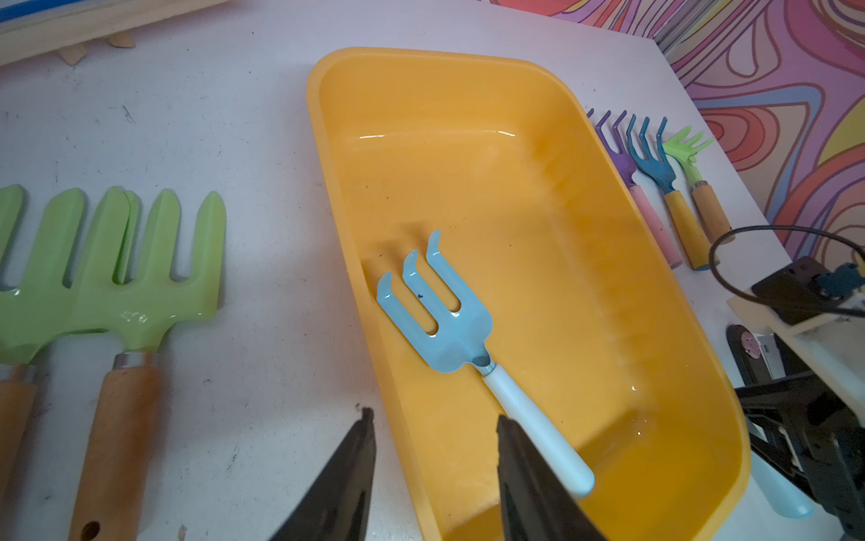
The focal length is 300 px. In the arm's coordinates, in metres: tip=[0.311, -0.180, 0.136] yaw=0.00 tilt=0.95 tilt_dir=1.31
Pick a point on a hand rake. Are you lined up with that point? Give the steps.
Hand rake: pixel (449, 323)
Where the gripper would land if lowered vertically: (371, 427)
Gap right in the picture ~ 0.054 m
Gap up in the picture ~ 0.068 m
Picture right, in the arm's axes = (cos(yaw), sin(yaw)) = (cos(0.00), sin(0.00)) = (1.000, 0.000)
Picture up, in the arm's axes = (-sin(yaw), cos(yaw)) = (0.000, 1.000)
Move = gap right * picture right + gap up * picture up = 0.054 * (1.000, 0.000) + 0.068 * (0.000, 1.000) = (0.054, 0.068) m
New position = tip + move = (0.311, -0.180) + (0.054, 0.068) = (0.365, -0.112) m
Distance to move = sqrt(0.054**2 + 0.068**2) = 0.087 m
Lined up (within 0.02 m)? 0.087 >= 0.02, so no
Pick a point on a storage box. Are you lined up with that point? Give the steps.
Storage box: pixel (467, 59)
Where the gripper would land if lowered vertically: (371, 427)
Gap right in the picture ~ 0.047 m
Gap up in the picture ~ 0.261 m
Picture right, in the arm's axes = (cos(yaw), sin(yaw)) = (cos(0.00), sin(0.00)) = (1.000, 0.000)
Picture up, in the arm's axes = (-sin(yaw), cos(yaw)) = (0.000, 1.000)
Move = gap right * picture right + gap up * picture up = 0.047 * (1.000, 0.000) + 0.261 * (0.000, 1.000) = (0.047, 0.261) m
New position = tip + move = (0.311, -0.180) + (0.047, 0.261) = (0.358, 0.081) m
Distance to move = sqrt(0.047**2 + 0.261**2) = 0.265 m
Lined up (within 0.02 m)? 0.265 >= 0.02, so no
